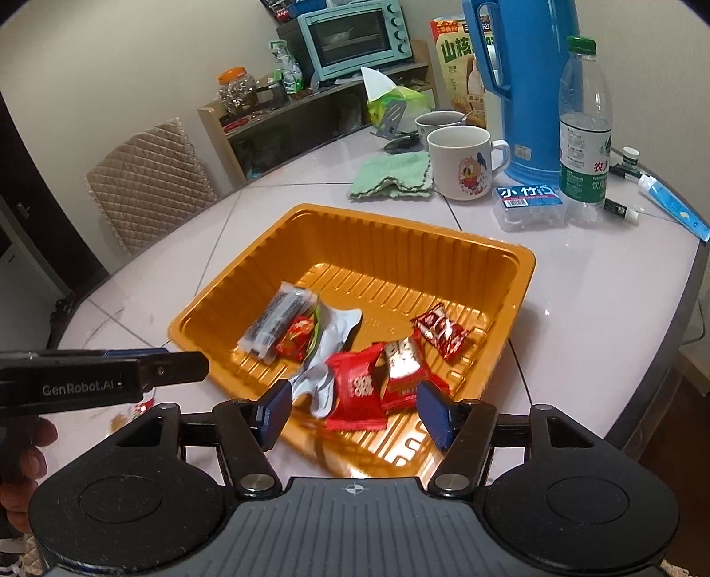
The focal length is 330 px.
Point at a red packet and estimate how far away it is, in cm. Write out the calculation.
Position in the image: (358, 411)
Edge pixels: (356, 353), (356, 430)
Size in the image = 430 - 353 = 77 px
Real size ≈ 6.1 cm
Distance = focal length · real size / size in the image = 330 · 6.1 / 77 = 26.1 cm
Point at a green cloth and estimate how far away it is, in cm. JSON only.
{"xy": [393, 175], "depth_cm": 45.0}
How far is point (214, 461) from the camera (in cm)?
26.0
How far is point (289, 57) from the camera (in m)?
1.025
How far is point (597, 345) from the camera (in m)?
0.236
